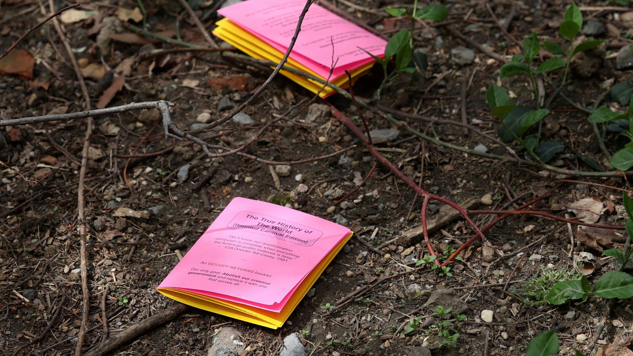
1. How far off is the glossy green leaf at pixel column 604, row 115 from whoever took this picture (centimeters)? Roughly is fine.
60
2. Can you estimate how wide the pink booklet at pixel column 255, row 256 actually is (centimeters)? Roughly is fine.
10
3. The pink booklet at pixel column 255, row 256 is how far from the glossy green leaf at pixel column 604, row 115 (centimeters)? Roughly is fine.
33
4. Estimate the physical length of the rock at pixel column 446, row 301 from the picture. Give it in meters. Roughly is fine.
0.03
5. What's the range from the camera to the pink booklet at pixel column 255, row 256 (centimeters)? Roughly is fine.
57
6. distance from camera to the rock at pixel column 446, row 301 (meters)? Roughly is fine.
0.53
